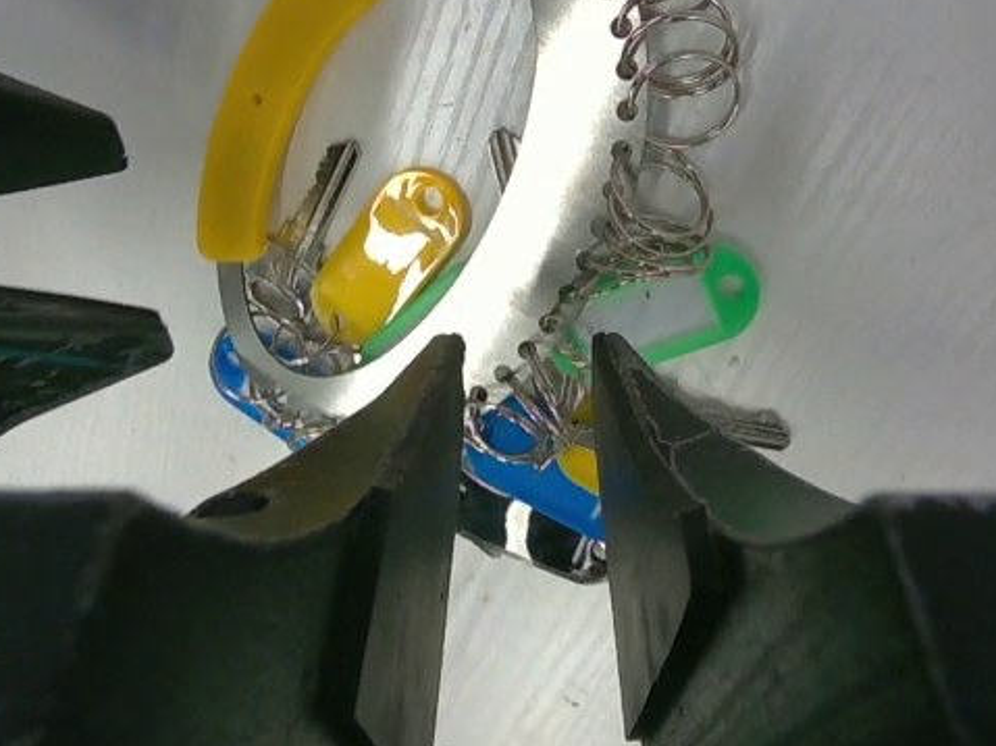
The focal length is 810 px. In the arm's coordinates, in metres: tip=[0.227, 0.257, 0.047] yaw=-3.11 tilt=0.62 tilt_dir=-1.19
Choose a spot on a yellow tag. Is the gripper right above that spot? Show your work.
Yellow tag: at (410, 227)
Where the gripper would land: (564, 288)
Offset right in the picture ≈ -0.037 m
Offset up in the picture ≈ 0.011 m
Picture right, in the arm's axes = (cos(yaw), sin(yaw)) = (cos(-3.11), sin(-3.11)) = (-1.000, -0.032)
Picture up, in the arm's axes = (-sin(yaw), cos(yaw)) = (0.032, -1.000)
Move = offset right * picture right + offset up * picture up = -0.037 * (-1.000, -0.032) + 0.011 * (0.032, -1.000) = (0.037, -0.010) m
Goal = tip + move = (0.227, 0.257) + (0.037, -0.010) = (0.264, 0.247) m
Distance to move = sqrt(0.037^2 + (-0.010)^2) = 0.038 m
Lined up (within 0.02 m)? 0.038 >= 0.02, so no
